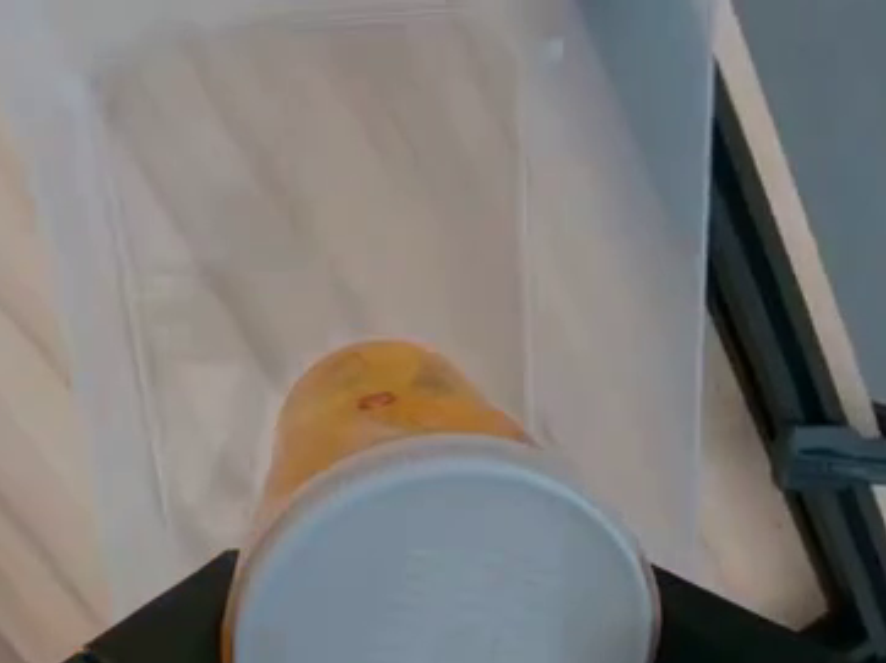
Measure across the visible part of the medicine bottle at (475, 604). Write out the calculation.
True size ≈ 4.3 cm
Endpoints: (253, 540), (655, 656)
Apparent size = √((655 − 253)² + (656 − 540)²) = 418 px
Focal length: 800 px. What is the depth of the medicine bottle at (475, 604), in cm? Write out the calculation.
Depth = focal length × true size ÷ apparent size = 800 × 4.3 ÷ 418 = 8.2 cm
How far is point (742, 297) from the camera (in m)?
0.247
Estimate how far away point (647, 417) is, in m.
0.263
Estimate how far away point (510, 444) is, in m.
0.077
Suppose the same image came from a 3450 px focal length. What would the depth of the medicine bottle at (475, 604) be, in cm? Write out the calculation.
Depth = focal length × true size ÷ apparent size = 3450 × 4.3 ÷ 418 = 35.5 cm
